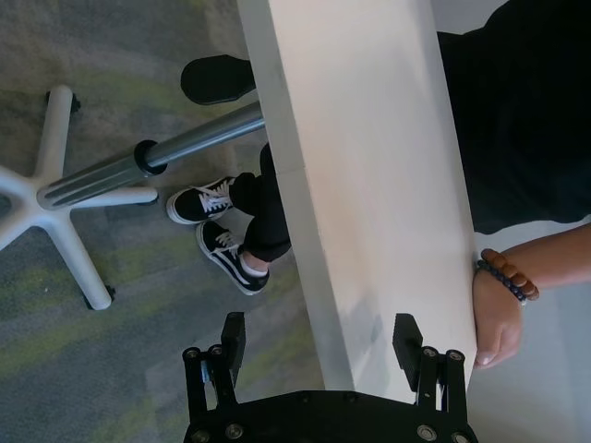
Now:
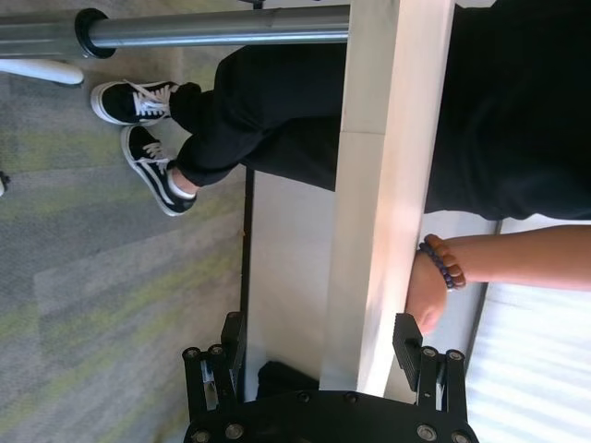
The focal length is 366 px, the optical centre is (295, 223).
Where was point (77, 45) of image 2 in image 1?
[138, 170]
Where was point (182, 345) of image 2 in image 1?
hidden
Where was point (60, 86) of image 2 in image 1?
[142, 205]
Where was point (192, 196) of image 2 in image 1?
[265, 272]
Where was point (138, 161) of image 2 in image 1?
[214, 252]
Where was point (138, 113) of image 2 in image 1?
[206, 211]
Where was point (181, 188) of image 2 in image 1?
[254, 268]
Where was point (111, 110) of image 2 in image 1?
[184, 214]
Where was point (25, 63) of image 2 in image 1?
[114, 195]
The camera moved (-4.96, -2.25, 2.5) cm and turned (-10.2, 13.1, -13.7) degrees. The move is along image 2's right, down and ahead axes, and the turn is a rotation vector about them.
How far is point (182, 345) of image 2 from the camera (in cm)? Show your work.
In image 1: hidden, so can't triangulate
Depth by eye ~ 134.6 cm
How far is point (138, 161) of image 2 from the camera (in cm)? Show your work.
In image 1: (214, 252)
Lens distortion: small
Corrected for the turn = (214, 252) rotated by (10.2, -13.1, 13.7) degrees = (123, 154)
Shift in x = 123 - 138 = -15 px
Pixels from centre = 123 - 295 = -172 px
Depth = (focal length * move right - pixels from centre * move ahead) / shift = (366 * (-4.96) - (-172) * 2.5) / (-15) = (-1815.36 - (-430)) / (-15) = -1385.36 / (-15) = 92.4 cm
